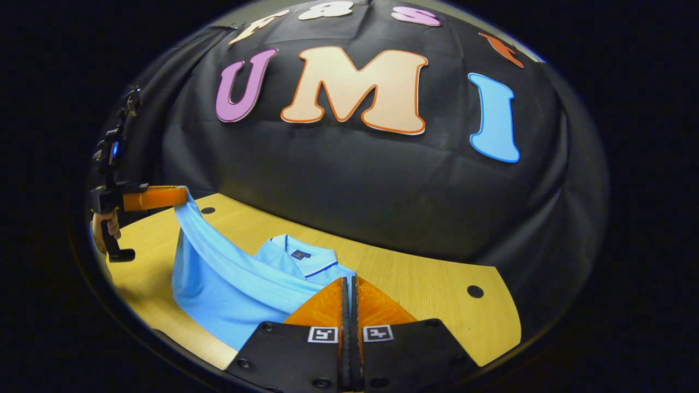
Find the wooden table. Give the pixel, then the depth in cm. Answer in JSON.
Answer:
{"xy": [437, 275], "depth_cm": 37.4}

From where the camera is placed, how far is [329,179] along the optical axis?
44.9 cm

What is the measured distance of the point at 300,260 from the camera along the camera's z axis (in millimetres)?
363

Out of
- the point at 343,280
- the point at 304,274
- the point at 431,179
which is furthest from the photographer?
the point at 431,179

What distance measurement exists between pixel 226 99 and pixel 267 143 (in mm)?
275

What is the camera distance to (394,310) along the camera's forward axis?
8.2cm

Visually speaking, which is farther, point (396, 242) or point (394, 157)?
point (396, 242)

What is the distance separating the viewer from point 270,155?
458 mm

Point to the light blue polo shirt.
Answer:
(229, 278)

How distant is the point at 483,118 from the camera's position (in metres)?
0.307

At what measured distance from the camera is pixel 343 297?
0.100 meters

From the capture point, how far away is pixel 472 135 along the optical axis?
330 millimetres

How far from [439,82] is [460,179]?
0.301 m

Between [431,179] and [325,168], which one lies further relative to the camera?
[325,168]

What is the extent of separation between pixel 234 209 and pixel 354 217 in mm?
430

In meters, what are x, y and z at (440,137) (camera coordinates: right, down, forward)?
(0.217, -0.172, 0.354)

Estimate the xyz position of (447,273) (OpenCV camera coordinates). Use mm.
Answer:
(265, 221, 384)

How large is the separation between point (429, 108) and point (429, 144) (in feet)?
0.361

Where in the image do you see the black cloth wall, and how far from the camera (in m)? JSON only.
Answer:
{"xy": [349, 180], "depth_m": 0.437}

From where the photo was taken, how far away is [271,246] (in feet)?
1.249
